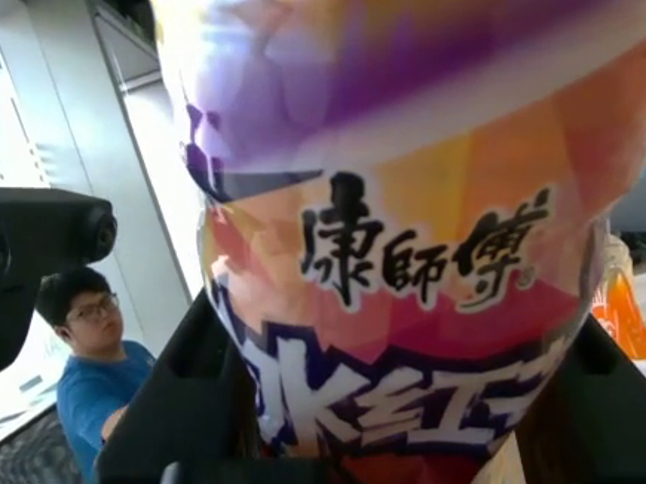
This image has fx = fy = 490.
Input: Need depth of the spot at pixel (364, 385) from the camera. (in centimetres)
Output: It's roughly 6.5 centimetres from the lens.
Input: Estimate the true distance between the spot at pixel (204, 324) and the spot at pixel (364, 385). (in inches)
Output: 1.5 inches or so.
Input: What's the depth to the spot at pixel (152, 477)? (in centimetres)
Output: I'd say 6.6 centimetres.
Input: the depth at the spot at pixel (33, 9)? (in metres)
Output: That's 2.462 metres.
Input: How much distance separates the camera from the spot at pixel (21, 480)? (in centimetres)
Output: 136.5 centimetres from the camera.
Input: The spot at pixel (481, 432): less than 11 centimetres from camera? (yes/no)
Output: yes
